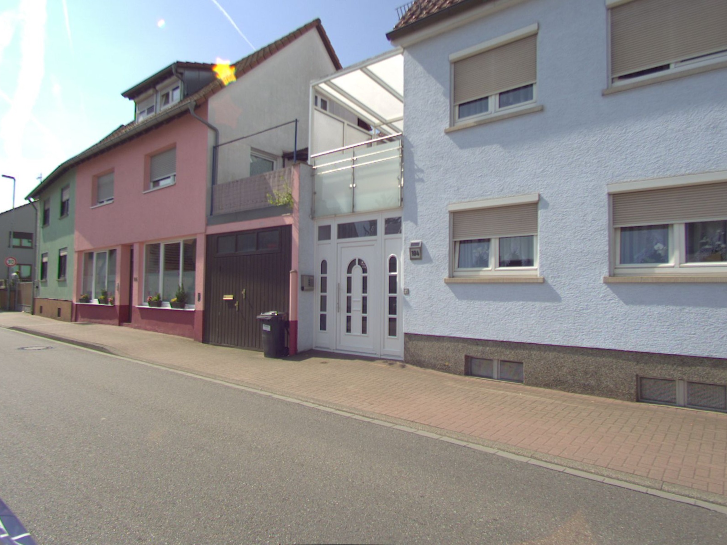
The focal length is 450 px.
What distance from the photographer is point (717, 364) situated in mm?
5682

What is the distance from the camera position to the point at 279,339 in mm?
9280

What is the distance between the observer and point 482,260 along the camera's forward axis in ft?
26.3

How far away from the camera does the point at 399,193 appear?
8560 mm

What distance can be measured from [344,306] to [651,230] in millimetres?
5416

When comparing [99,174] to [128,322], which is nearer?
[128,322]

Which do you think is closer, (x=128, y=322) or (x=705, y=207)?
(x=705, y=207)

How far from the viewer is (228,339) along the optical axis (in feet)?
35.9

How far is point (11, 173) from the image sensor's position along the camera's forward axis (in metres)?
26.6

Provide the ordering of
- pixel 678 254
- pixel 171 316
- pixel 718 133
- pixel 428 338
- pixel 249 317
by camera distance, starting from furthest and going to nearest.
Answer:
pixel 171 316, pixel 249 317, pixel 428 338, pixel 678 254, pixel 718 133

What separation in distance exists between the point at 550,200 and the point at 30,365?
9260 mm

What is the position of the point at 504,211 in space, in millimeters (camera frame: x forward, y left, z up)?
(7382, -2256, 955)

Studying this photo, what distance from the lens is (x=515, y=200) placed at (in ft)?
23.8

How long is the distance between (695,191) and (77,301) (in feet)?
62.4

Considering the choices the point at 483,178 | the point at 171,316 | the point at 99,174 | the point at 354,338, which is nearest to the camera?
the point at 483,178

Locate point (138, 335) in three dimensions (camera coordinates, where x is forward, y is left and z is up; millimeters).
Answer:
(12070, 6128, -1680)

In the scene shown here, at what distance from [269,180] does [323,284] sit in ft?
8.88

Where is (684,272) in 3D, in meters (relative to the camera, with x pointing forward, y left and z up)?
(5.92, -4.05, 0.00)

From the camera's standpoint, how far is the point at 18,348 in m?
10.1

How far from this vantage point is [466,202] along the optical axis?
769cm

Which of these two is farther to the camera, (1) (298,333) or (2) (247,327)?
(2) (247,327)

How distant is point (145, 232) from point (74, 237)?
6269 mm

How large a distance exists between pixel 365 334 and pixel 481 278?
8.81 ft
